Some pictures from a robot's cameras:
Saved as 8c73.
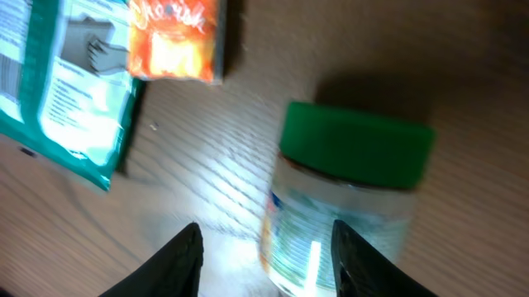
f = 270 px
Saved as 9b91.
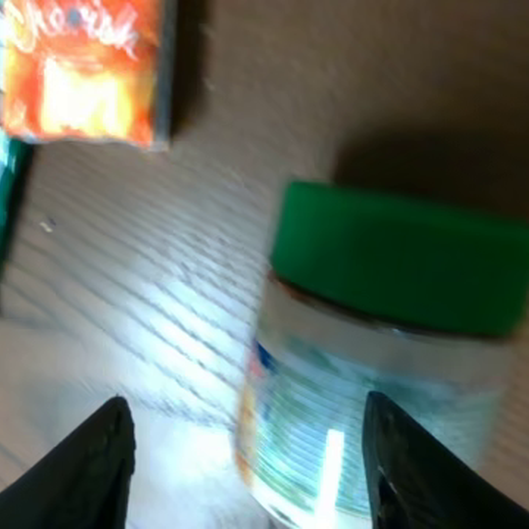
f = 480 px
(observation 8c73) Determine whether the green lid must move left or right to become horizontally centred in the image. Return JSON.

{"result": "left"}

